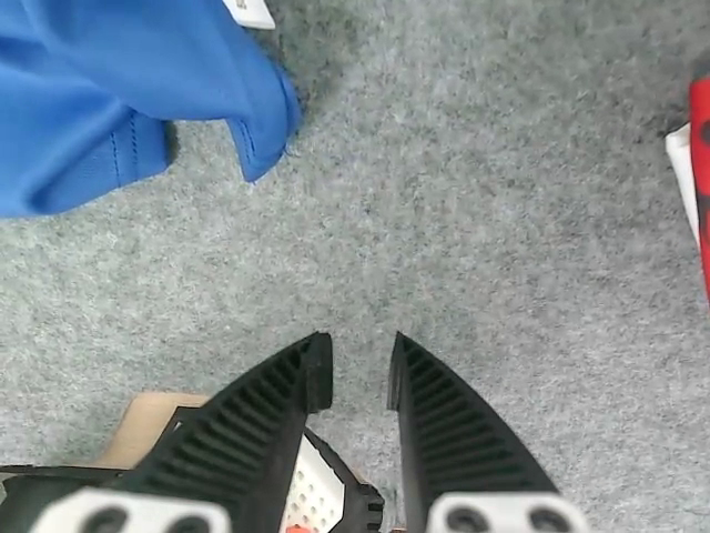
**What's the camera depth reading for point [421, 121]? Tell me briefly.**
It's 18.5 centimetres away.

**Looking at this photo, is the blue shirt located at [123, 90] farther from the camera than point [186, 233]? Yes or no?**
No

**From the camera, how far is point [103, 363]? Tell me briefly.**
That's 24.6 centimetres.

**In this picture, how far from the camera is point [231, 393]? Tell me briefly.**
10.4 centimetres.

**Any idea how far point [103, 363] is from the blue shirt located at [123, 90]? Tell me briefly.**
The distance is about 15.9 centimetres.

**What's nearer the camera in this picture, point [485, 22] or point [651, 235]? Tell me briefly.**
It's point [485, 22].

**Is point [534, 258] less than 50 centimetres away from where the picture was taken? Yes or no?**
Yes

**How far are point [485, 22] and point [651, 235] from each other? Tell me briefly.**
That's roughly 10.8 centimetres.

